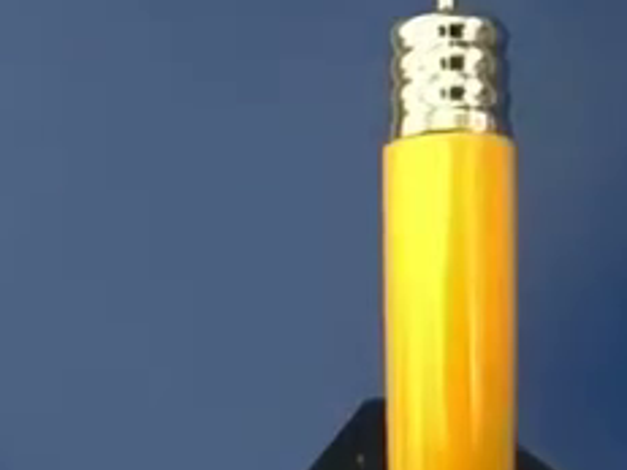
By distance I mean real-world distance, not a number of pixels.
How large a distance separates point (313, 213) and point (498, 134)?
0.393 ft

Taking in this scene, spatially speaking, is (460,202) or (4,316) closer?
(460,202)

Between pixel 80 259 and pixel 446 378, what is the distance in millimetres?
158

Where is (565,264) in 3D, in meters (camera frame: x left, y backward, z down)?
(-0.048, -0.168, 0.006)

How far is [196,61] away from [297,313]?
6.0 cm

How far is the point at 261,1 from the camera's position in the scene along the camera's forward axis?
0.191 m

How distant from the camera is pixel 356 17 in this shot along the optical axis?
18.4 centimetres

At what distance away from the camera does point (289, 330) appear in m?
0.189

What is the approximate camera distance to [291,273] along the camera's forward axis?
0.189 metres

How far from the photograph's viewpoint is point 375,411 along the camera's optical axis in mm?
99

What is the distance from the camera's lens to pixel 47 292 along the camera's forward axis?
212 millimetres

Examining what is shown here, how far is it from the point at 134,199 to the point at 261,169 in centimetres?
3.3

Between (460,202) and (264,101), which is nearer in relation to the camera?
(460,202)

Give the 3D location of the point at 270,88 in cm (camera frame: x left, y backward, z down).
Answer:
(0.9, -19.1, -3.1)

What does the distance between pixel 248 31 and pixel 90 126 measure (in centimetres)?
4.4

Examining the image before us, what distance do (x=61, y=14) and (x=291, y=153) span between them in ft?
0.222

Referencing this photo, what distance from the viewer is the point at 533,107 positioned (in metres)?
0.171

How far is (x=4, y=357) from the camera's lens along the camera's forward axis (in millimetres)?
217

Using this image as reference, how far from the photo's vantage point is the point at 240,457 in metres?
0.193

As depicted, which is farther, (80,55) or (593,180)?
(80,55)

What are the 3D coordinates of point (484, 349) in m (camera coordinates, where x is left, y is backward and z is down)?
(-0.013, -0.066, 0.009)

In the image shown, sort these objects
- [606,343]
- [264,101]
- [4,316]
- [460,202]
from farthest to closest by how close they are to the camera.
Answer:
[4,316]
[264,101]
[606,343]
[460,202]

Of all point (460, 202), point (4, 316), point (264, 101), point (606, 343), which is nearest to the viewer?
point (460, 202)
